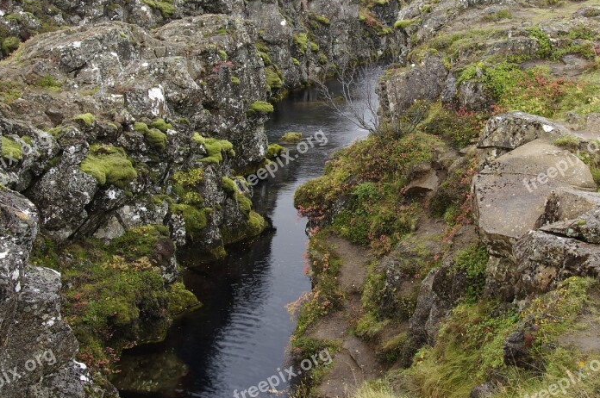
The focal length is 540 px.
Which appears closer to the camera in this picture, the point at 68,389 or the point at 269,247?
the point at 68,389

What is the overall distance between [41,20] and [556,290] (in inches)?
2467

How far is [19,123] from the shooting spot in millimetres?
28305

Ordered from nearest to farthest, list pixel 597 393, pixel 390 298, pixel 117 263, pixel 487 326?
pixel 597 393
pixel 487 326
pixel 390 298
pixel 117 263

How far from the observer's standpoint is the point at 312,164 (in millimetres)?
57256

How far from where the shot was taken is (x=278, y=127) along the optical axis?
7291cm

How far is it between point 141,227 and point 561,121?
2437 cm

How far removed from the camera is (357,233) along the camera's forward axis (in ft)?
105

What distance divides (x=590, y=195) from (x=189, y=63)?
38221 mm

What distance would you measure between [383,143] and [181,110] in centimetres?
1589

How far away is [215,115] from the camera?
50076mm

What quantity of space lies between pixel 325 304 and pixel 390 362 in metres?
5.81

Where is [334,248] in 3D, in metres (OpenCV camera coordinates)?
(2.00, 2.91, 31.69)

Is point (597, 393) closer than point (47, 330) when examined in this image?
Yes

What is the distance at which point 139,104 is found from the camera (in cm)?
3588

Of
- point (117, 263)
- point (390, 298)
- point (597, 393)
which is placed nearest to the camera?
point (597, 393)

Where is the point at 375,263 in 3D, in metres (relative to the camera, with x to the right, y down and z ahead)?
(4.05, 3.45, 28.95)

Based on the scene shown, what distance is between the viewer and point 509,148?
71.3 feet

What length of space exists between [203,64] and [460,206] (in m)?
31.3

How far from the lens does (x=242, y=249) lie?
4195cm

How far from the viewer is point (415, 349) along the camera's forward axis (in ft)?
69.0

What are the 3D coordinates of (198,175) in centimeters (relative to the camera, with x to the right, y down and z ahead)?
(-756, -177, 4018)

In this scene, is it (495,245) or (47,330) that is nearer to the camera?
(495,245)
